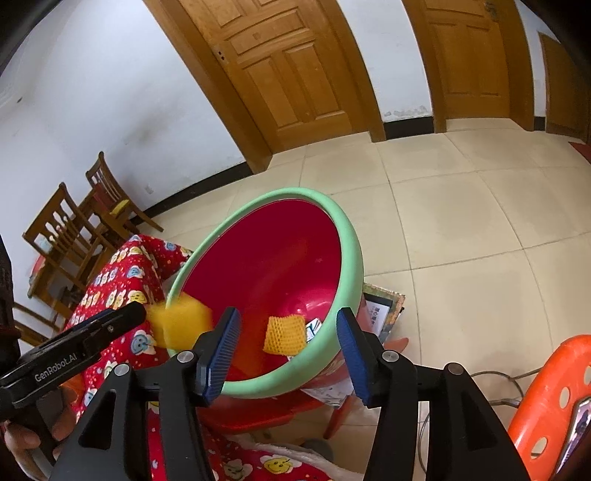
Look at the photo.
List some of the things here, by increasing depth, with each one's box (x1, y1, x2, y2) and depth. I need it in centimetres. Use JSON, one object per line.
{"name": "red plastic stool", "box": [199, 391, 354, 439], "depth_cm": 21.4}
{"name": "wooden chair", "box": [86, 151, 164, 232], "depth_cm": 130.4}

